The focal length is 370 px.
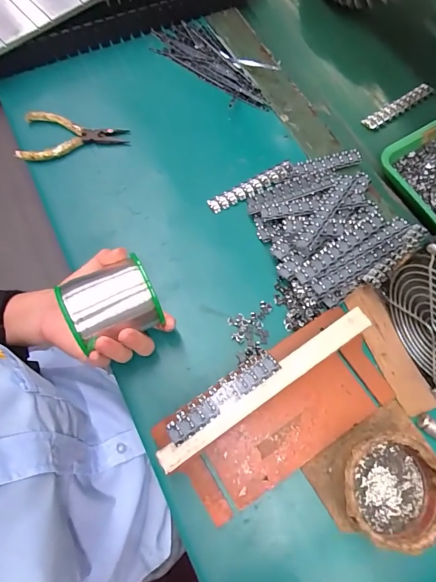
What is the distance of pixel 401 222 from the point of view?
1.272ft

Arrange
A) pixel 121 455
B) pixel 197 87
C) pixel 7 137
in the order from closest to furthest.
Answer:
pixel 121 455 < pixel 197 87 < pixel 7 137

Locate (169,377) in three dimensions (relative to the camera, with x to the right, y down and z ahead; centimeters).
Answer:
(-4.7, 8.4, 36.4)

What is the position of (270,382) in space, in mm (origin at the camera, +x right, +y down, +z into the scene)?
(46, 79, 324)

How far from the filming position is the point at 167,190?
1.443 ft

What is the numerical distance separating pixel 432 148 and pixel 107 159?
0.393 m

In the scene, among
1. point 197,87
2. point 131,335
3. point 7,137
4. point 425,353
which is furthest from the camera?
point 7,137

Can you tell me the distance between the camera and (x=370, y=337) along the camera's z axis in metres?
0.375

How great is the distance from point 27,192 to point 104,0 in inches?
38.51

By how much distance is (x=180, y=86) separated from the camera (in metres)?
0.508

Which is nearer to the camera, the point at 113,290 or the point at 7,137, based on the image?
the point at 113,290

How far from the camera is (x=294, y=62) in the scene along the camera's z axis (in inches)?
19.92

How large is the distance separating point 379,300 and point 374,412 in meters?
0.112

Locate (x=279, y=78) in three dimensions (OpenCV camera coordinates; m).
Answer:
(0.079, -0.274, 0.484)

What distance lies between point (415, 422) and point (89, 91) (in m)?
0.565

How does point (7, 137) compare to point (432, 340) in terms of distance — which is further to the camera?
point (7, 137)

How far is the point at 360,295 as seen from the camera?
384 millimetres

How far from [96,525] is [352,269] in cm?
36.1

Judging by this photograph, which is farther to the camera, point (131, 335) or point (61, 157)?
point (61, 157)

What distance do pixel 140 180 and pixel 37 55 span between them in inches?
9.25

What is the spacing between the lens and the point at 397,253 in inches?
15.19

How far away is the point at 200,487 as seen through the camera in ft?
1.066

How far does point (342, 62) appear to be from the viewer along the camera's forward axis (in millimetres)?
681
